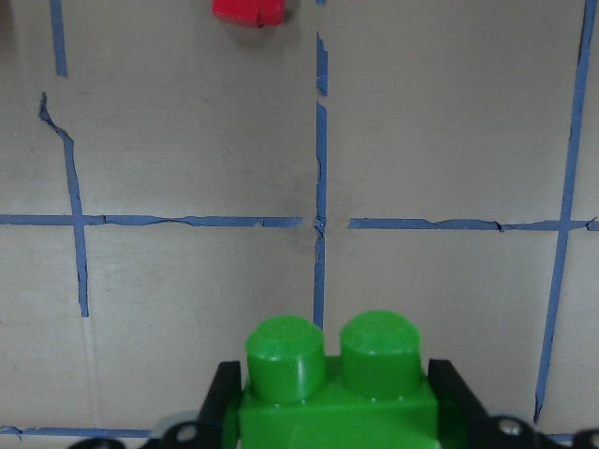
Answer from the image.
Q1. The point at (272, 417) or the point at (123, 107), which one's closer?
A1. The point at (272, 417).

Q2. How far off is the point at (79, 369) from whoever took this picture?
A2. ~46.3 cm.

Q3. How far away from the viewer does the point at (519, 222) sit?
A3. ~42.2 cm.

Q4. Is the point at (327, 57) out past 30 cm from the camera?
A4. Yes.

Q5. Find the depth of the point at (7, 248).
A5. ~43.2 cm.

Q6. What's the spatial distance between the point at (79, 369) and the point at (519, 222)?
A6. ~47.8 cm.

Q7. distance camera the point at (406, 27)
A7. ~38.1 cm.

Q8. Measure the point at (272, 417) to the point at (7, 248), straight line.
A8. ~41.4 cm.

